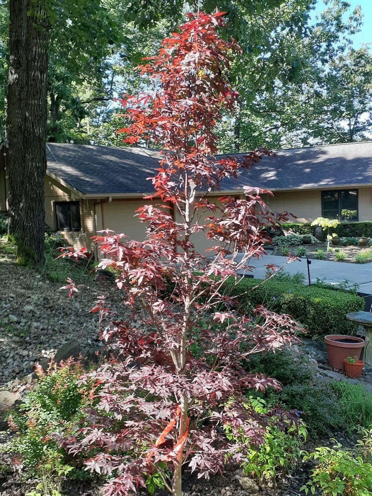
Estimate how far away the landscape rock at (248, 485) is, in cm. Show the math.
Endpoints: (235, 478), (259, 488)
True size: about 20.2 cm
Apparent size = sqrt((259 - 235)^2 + (488 - 478)^2) = 26 px
Focal length: about 400 px
Depth = focal length * true size / apparent size = 400 * 20.2 / 26 = 310.8 cm
